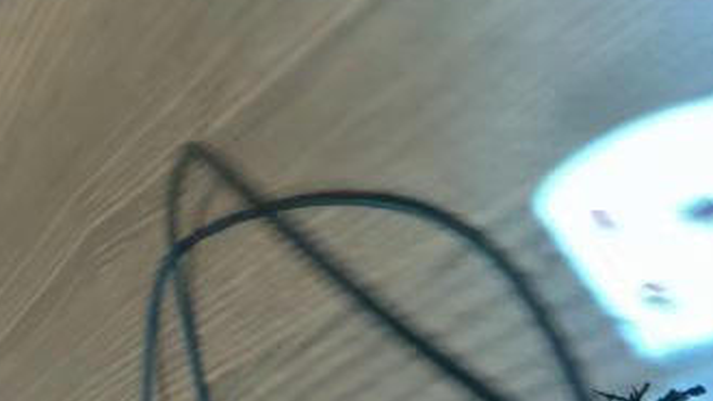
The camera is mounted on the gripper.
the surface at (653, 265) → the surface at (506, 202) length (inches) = 2
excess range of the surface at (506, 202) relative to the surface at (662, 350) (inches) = 2
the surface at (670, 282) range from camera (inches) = 7
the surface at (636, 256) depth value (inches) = 8
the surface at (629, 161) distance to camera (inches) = 7
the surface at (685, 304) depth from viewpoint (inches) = 7
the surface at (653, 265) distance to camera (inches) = 7
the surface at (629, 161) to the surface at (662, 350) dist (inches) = 2
